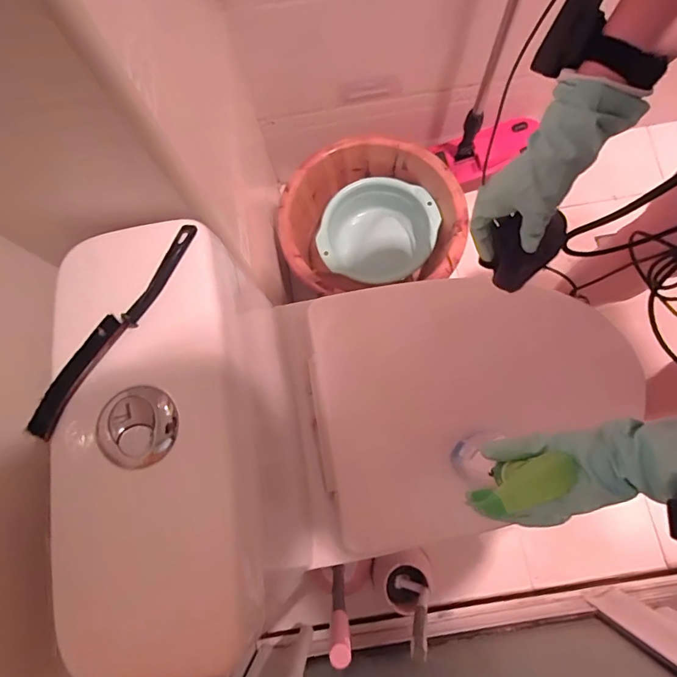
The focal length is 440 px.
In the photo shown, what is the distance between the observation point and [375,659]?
872mm

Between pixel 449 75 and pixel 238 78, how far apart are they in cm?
46.9

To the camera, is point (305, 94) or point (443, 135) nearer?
point (305, 94)

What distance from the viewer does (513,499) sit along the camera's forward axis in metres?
0.39

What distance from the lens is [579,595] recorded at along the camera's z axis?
37.84 inches

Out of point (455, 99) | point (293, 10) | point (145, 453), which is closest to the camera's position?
point (145, 453)

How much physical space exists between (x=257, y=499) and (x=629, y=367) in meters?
0.62

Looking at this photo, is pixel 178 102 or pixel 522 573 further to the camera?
pixel 522 573

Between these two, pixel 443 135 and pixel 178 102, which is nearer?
pixel 178 102

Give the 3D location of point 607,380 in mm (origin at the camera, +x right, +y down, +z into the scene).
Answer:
(442, 70, 719)

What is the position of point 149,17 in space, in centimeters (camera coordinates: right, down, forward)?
(-29.1, -49.2, 67.1)

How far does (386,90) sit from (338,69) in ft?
0.45

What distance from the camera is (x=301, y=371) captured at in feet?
2.37

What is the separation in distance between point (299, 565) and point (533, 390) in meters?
0.47

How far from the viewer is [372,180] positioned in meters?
1.05

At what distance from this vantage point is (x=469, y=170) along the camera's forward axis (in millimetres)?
1158

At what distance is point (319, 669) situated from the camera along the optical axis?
0.86 m

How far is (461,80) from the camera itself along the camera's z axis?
1006 mm

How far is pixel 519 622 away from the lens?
91.1cm

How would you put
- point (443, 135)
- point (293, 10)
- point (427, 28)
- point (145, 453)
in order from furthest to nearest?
point (443, 135), point (427, 28), point (293, 10), point (145, 453)

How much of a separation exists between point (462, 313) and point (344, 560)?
43.8cm

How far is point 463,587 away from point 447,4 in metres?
1.20

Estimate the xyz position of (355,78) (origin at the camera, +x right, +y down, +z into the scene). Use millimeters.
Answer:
(37, -569, 956)
